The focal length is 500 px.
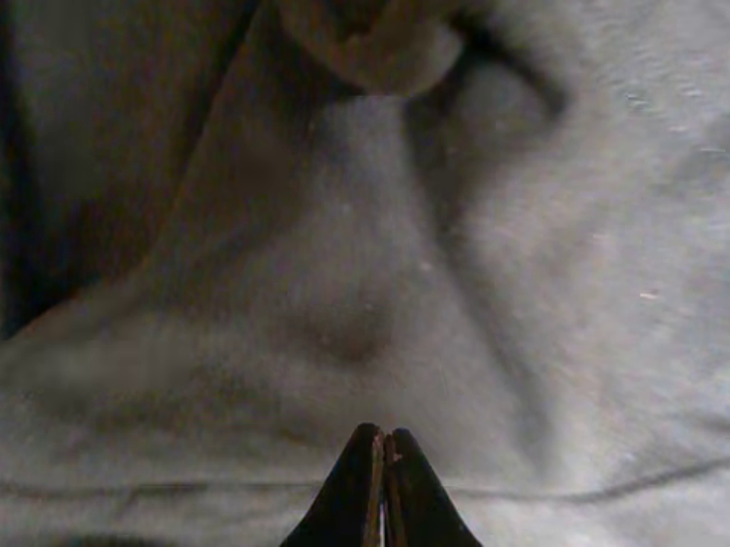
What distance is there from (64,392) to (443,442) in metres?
0.097

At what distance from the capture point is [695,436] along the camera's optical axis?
145mm

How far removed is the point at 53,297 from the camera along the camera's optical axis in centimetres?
11.3

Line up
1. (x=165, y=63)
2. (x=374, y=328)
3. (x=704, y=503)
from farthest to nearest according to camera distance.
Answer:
(x=704, y=503) → (x=374, y=328) → (x=165, y=63)

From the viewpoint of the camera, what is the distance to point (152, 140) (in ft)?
0.327

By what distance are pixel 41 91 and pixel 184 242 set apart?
0.123 feet

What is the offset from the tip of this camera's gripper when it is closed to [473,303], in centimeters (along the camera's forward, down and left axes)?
(2.5, -2.7, -2.3)

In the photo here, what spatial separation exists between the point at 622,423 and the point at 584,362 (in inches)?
1.09

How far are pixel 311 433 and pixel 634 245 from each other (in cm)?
9.5

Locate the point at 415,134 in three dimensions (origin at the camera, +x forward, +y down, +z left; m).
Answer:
(0.102, -0.029, -0.011)

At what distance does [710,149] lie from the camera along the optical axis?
108mm

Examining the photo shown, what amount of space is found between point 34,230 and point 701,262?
15.5cm

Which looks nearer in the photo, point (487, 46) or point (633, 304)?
point (487, 46)

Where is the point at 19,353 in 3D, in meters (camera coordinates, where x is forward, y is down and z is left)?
(0.117, 0.019, 0.080)

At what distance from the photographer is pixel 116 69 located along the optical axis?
94mm

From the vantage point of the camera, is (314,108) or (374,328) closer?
(314,108)

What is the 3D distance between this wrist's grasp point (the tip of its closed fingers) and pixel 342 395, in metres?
0.034

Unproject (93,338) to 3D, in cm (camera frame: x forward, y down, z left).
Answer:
(11.7, 1.5, 6.3)

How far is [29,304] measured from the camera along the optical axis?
0.113 meters

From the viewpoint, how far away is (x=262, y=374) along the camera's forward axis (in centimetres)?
12.3

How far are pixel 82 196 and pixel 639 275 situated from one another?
0.129 metres

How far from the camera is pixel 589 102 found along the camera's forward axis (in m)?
0.102

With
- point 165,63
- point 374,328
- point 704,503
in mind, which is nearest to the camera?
point 165,63

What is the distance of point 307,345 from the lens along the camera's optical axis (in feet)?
0.398

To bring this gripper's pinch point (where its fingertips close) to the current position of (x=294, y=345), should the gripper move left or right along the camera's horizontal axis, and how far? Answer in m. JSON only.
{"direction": "left", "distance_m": 0.020}

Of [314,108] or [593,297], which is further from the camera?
[593,297]

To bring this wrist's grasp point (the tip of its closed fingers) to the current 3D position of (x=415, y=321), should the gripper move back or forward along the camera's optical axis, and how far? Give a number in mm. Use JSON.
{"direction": "forward", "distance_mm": 26}
